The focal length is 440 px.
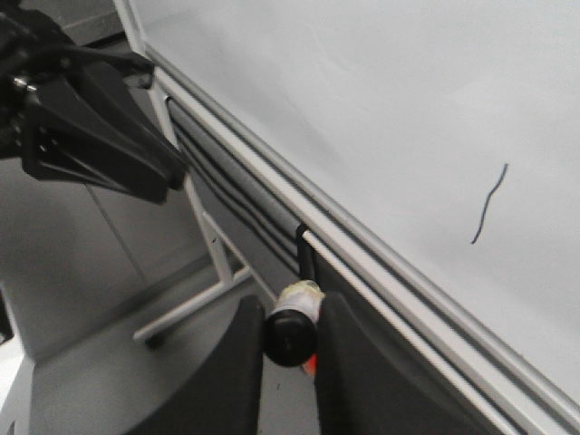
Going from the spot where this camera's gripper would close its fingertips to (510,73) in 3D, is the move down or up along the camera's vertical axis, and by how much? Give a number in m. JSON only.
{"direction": "up", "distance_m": 0.094}

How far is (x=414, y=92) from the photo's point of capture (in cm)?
26.5

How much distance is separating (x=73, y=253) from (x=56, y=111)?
3.198 ft

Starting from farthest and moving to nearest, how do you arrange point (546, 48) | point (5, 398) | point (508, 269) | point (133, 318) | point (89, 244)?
point (133, 318) > point (89, 244) > point (5, 398) > point (508, 269) > point (546, 48)

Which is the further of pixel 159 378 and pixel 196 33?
pixel 159 378

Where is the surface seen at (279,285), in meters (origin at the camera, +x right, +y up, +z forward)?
(-0.024, -0.130, 0.742)

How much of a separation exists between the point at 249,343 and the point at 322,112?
0.295 meters

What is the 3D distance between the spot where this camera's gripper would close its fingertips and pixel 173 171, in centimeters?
13.2

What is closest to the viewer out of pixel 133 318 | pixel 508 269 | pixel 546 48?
pixel 546 48

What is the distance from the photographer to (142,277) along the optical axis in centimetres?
125.0

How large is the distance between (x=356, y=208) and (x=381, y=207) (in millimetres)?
40

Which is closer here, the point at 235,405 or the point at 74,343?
the point at 235,405

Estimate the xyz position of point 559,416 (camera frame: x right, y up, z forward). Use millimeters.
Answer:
(184, -144, 309)

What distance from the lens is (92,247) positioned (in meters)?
1.096

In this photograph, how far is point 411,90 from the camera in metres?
0.265

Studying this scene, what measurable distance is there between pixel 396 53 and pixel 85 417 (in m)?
1.246

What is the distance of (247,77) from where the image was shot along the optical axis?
447 mm

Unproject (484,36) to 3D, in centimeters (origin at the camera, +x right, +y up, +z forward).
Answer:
(9.0, 8.1, 21.1)

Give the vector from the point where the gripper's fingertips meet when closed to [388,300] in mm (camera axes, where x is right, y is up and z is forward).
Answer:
(89, -55, 303)

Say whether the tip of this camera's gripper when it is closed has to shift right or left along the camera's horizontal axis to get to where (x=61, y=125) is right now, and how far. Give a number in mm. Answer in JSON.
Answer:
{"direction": "left", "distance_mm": 110}

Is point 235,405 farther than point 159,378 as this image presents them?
No

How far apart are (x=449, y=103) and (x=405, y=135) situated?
4.5cm

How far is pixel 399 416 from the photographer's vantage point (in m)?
0.064

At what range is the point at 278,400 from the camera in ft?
3.713

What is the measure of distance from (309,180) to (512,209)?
0.225 m

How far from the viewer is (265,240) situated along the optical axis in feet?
2.156

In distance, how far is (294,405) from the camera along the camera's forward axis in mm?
1117
